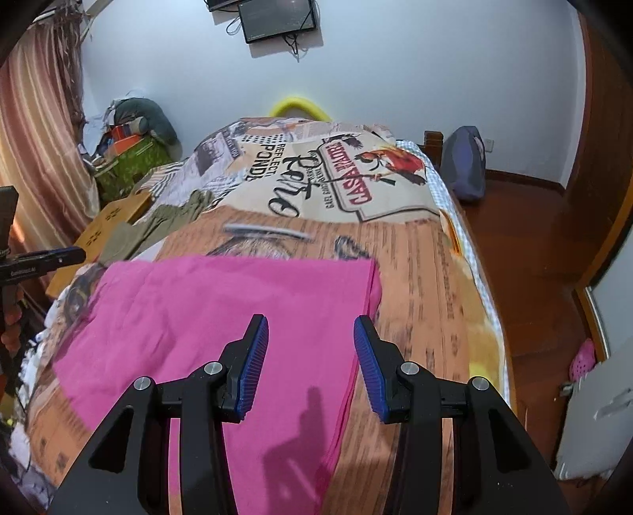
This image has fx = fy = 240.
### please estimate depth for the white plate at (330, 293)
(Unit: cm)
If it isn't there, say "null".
null

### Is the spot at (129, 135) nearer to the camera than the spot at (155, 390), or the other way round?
Between the spot at (155, 390) and the spot at (129, 135), the one that comes first in depth is the spot at (155, 390).

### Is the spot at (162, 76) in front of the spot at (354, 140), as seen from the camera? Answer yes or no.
no

